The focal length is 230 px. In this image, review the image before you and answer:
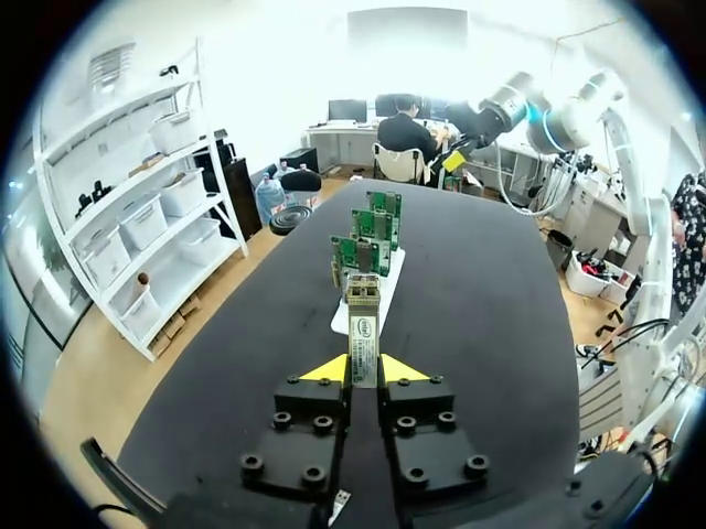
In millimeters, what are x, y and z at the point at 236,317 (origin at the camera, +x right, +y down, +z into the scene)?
(-234, 90, 376)

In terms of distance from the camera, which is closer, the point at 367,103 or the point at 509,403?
the point at 509,403

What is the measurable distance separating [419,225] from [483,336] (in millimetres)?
347

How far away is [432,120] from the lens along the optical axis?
2.406m

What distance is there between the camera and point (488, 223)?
1.965ft

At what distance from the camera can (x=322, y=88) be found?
8.181 feet

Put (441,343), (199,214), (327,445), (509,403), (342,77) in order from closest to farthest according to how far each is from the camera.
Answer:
(327,445), (509,403), (441,343), (199,214), (342,77)

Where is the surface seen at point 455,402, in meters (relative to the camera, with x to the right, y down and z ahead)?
(0.125, 0.182, 0.261)

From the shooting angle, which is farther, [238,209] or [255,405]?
[238,209]

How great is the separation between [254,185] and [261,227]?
0.502 m

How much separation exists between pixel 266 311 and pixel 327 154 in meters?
3.246

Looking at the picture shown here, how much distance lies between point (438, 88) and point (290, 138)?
195.3cm

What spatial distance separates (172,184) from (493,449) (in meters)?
1.708

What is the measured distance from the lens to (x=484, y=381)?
277 mm

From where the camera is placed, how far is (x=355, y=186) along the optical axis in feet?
2.637

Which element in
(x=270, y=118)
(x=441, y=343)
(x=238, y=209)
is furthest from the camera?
(x=270, y=118)

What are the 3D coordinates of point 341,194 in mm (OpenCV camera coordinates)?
(-75, -252, 750)

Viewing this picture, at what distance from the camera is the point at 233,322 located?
1.206 ft

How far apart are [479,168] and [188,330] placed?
3.310 metres

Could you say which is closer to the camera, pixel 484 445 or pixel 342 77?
pixel 484 445

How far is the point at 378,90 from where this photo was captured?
2.443m

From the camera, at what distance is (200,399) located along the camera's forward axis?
250mm

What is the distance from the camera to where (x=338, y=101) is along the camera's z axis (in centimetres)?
266.5
